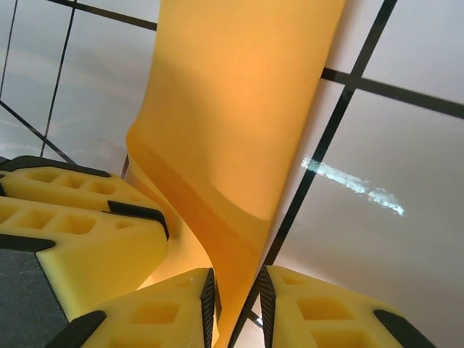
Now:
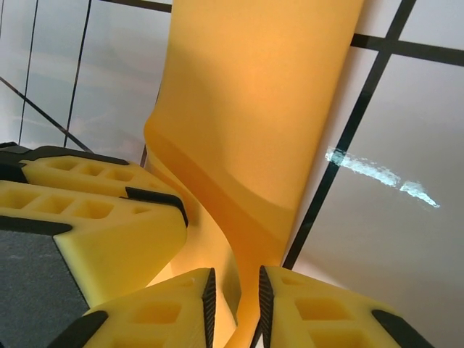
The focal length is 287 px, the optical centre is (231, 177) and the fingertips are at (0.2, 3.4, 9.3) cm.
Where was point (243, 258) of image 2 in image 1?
[222, 270]
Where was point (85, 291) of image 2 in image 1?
[66, 306]
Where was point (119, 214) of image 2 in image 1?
[101, 230]
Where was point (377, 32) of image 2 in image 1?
[343, 68]
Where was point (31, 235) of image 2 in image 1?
[13, 251]
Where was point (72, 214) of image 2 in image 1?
[54, 230]
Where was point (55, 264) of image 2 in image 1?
[36, 281]
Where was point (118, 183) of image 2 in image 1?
[100, 196]
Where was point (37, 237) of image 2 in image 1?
[18, 254]
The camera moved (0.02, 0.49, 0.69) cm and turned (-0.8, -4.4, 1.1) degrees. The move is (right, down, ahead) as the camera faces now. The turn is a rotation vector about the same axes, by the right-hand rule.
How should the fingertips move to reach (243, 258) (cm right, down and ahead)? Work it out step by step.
Match in image 1: (222, 270)
Lens distortion: small
Corrected for the turn = (222, 270) rotated by (0.8, 4.4, -1.1) degrees = (246, 266)
Parallax in y = 266 - 258 = 8 px, too small to triangulate
Depth ≈ 11.8 cm
Right of the camera = (x - centre x) × depth / focal length = (243 - 231) × 11.8 / 287 = 0.5 cm
Down from the camera = (y - centre y) × depth / focal length = (258 - 177) × 11.8 / 287 = 3.3 cm
From the fingertips = (right, down, depth) - fingertips = (0.5, 3.3, 11.8) - (0.2, 3.4, 9.3) = (0.3, -0.1, 2.5) cm
Between the fingers? no
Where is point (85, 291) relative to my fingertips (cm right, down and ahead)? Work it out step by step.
Match in image 1: (66, 306)
Lens distortion: small, but the parallax is too slight for a reliable depth
Depth ≈ 8.3 cm
Right of the camera = (x - centre x) × depth / focal length = (85 - 231) × 8.3 / 287 = -4.2 cm
Down from the camera = (y - centre y) × depth / focal length = (291 - 177) × 8.3 / 287 = 3.3 cm
From the fingertips = (right, down, depth) - fingertips = (-4.2, 3.3, 8.3) - (0.2, 3.4, 9.3) = (-4.4, -0.1, -1.0) cm
Between the fingers? maybe
